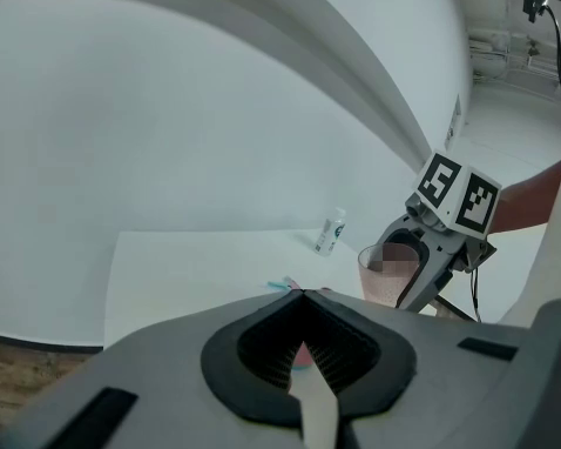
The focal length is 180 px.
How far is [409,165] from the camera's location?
118.6 cm

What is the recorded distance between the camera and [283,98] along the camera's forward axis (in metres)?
0.49

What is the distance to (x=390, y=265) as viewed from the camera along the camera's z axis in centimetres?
23.2

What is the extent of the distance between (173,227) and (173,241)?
9.3cm

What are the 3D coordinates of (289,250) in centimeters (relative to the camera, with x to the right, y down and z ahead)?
(2.9, 8.9, 59.3)

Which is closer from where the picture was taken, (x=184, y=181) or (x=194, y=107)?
(x=194, y=107)

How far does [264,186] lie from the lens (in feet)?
2.04

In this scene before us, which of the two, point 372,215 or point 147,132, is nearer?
point 147,132

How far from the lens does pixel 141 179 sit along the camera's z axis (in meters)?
0.41

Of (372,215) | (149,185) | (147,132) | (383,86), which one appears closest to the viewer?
(147,132)

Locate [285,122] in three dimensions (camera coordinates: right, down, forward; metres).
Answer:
(0.012, -0.342, 0.540)

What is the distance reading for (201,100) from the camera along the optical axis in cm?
38.9

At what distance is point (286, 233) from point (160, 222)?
1.464 ft

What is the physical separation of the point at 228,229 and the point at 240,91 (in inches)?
17.72

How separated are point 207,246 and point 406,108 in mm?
1044

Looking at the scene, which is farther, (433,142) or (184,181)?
(433,142)

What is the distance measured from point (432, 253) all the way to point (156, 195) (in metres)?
0.61

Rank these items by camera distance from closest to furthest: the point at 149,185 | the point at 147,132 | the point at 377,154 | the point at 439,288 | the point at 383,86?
the point at 439,288 → the point at 147,132 → the point at 149,185 → the point at 383,86 → the point at 377,154

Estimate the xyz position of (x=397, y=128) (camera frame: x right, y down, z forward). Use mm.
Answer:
(738, -604, 882)

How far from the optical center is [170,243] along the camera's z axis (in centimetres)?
43.6

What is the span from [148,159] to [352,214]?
1015mm

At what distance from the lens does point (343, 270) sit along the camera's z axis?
57.7 cm

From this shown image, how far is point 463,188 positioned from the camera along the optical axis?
112 millimetres
